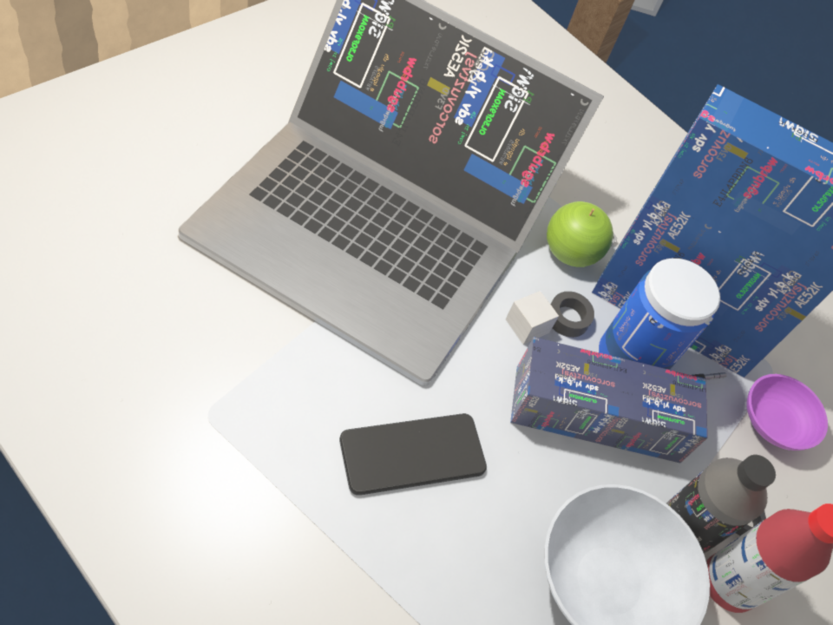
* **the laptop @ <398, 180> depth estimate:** 105.5 cm
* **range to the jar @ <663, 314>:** 86.3 cm
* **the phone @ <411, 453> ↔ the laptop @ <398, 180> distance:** 35.5 cm
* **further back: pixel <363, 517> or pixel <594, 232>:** pixel <594, 232>
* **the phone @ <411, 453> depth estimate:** 86.9 cm
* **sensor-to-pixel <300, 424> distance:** 87.3 cm
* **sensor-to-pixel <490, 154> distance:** 100.9 cm
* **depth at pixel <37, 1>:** 97.2 cm
